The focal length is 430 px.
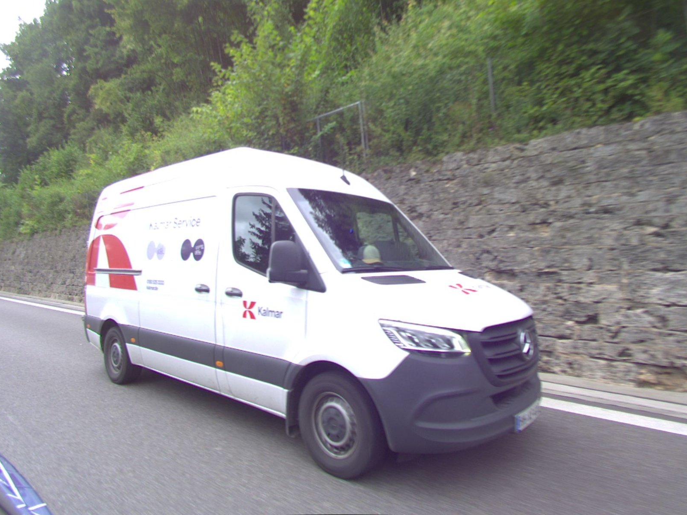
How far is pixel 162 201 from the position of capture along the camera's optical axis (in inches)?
184

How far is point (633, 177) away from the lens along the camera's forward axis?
518 cm

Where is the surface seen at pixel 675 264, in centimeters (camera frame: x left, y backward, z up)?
(-365, -474, -8)

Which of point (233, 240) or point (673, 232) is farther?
point (673, 232)

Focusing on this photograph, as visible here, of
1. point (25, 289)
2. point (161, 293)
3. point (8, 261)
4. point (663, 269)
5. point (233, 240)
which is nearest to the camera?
point (233, 240)

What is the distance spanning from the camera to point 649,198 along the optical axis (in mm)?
5044

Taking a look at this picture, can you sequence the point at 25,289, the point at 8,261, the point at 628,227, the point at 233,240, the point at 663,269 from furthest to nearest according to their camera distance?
the point at 8,261, the point at 25,289, the point at 628,227, the point at 663,269, the point at 233,240

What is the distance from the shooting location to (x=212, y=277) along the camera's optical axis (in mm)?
3966

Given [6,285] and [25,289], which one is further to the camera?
[6,285]

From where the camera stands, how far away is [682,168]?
4.90 metres

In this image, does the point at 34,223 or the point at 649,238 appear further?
the point at 34,223

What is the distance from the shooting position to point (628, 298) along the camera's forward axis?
4.93 m

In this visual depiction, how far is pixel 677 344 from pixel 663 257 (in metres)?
0.96

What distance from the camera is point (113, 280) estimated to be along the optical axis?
5217 millimetres

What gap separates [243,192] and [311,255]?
1167mm

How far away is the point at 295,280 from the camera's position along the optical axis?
4.03 meters

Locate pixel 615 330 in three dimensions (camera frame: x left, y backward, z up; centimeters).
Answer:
(-313, -497, -82)

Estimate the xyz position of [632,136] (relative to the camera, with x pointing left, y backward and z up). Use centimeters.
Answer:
(-358, -531, 146)

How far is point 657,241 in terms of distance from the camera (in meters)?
4.86

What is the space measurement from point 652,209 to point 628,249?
0.51m

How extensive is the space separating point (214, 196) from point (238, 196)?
1.10 ft

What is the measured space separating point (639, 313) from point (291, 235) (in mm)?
4238

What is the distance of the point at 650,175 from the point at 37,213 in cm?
2650
